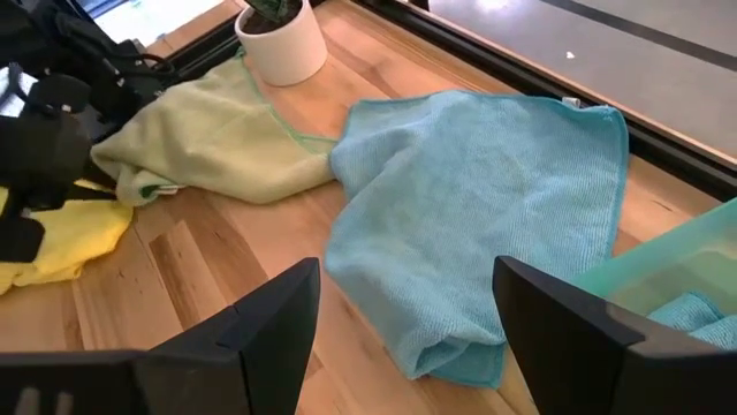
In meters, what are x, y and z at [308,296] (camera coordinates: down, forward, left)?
(0.021, 0.091, 0.016)

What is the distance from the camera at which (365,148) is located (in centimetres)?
36.6

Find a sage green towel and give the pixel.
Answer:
[225,143]

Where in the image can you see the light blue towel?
(484, 196)

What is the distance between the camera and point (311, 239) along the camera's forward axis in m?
0.353

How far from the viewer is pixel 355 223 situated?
0.328m

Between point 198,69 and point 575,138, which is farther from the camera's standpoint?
point 198,69

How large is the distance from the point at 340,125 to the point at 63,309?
0.344m

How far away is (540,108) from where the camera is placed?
369mm

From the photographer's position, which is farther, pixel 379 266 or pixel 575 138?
pixel 575 138

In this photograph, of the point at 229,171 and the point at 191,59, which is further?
the point at 191,59

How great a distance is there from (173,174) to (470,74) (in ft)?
1.171

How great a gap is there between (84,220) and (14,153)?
12.6cm

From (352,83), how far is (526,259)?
296mm

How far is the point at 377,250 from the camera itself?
1.067 ft

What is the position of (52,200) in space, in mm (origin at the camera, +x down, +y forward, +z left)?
(-8, 326, 284)

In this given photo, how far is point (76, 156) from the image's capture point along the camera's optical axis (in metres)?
0.319

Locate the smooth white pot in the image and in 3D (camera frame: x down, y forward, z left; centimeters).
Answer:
(282, 45), at (-19.7, 44.6, 10.9)

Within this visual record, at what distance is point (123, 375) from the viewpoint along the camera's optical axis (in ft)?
0.116

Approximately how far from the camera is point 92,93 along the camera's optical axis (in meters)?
0.484
